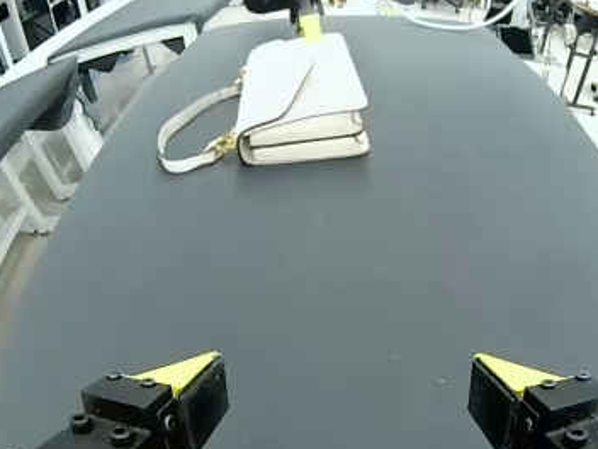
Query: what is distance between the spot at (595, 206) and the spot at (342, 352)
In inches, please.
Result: 12.5
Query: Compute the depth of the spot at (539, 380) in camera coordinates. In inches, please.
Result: 2.8
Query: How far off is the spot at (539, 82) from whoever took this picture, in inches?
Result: 19.5
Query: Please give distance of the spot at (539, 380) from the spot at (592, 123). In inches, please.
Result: 94.0
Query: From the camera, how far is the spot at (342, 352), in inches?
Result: 9.2
